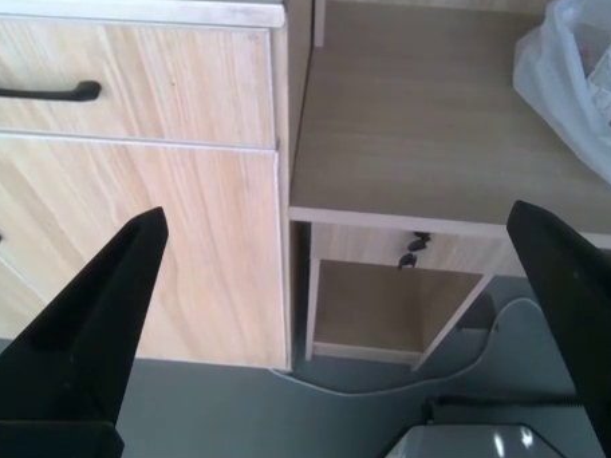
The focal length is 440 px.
### depth of the floor at (201, 418)
Roughly is fine.
103 centimeters

### depth of the drawers at (107, 89)
Roughly is fine.
38 centimeters

### depth of the point at (580, 344)
Roughly is fine.
10 centimeters

### depth of the point at (172, 89)
Roughly is fine.
37 centimeters

### depth of the point at (219, 362)
Roughly is fine.
99 centimeters

